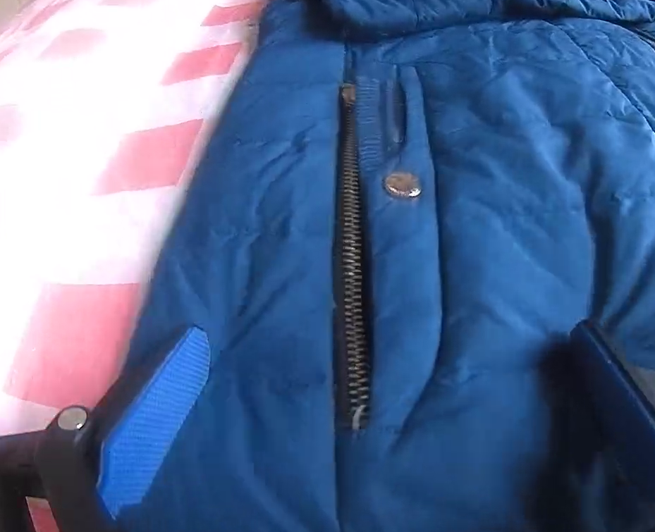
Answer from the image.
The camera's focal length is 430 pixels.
1. If I'm looking through this camera, how far away is the spot at (613, 237)?
10.9 cm.
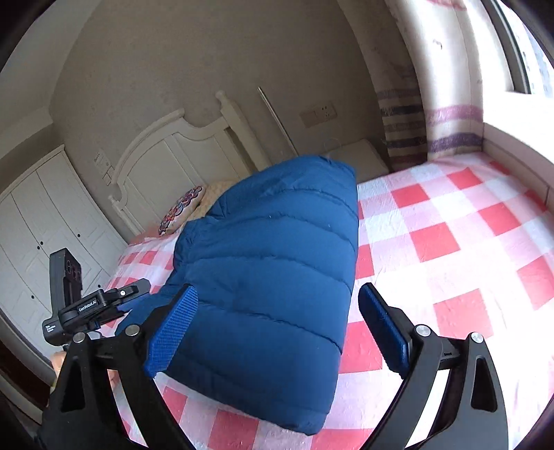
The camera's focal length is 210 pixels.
2. If I'm looking through this camera, how far away is the spot at (377, 350)?
15.6 cm.
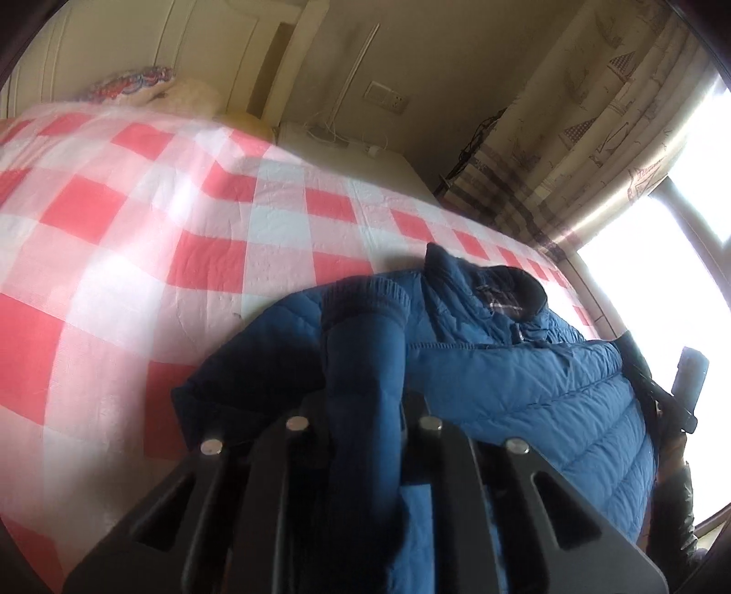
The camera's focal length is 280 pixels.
3. If I'm looking through this camera, how far away is the spot at (307, 293)?
19.1 cm.
